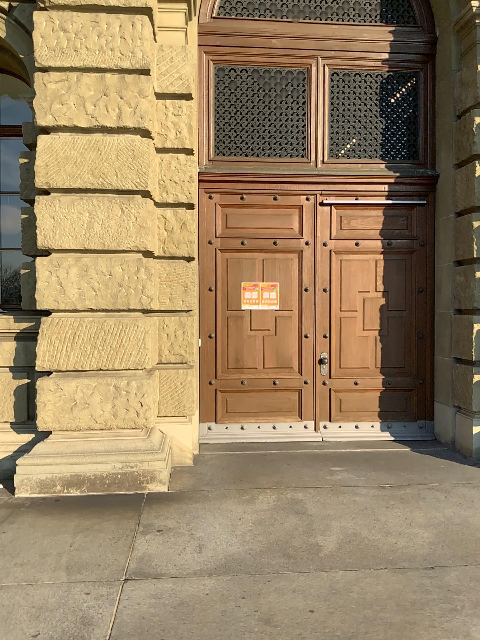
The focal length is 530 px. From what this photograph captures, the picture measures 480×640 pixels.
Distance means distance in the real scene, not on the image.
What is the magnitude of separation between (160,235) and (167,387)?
1374mm

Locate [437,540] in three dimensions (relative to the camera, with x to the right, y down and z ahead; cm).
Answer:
(129, 147, 344)

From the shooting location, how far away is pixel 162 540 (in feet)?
11.2

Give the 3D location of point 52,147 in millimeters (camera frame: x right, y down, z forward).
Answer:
(-1562, -1386, 4441)

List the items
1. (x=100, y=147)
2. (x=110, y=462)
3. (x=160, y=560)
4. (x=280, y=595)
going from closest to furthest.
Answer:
(x=280, y=595), (x=160, y=560), (x=110, y=462), (x=100, y=147)

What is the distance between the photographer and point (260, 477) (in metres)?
4.69

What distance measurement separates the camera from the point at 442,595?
2.81 meters

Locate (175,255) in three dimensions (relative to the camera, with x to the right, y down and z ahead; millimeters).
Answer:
(-596, -540, 4938)

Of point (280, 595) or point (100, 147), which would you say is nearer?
point (280, 595)

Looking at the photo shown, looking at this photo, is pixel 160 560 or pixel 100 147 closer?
pixel 160 560

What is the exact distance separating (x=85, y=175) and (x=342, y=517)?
3377 millimetres

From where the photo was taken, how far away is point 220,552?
323 centimetres

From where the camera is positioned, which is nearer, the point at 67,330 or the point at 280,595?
the point at 280,595

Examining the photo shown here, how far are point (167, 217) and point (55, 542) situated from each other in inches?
113

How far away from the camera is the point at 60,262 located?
14.5ft

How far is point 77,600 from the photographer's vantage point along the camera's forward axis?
2.74m

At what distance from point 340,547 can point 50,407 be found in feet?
8.51

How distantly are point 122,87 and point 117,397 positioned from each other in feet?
8.64

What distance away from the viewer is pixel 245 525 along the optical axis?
362cm

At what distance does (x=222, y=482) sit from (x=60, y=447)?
1.38 metres

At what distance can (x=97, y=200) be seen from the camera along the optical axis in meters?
4.45

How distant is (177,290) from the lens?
489 centimetres

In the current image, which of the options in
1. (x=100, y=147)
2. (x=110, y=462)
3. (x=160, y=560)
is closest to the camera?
(x=160, y=560)
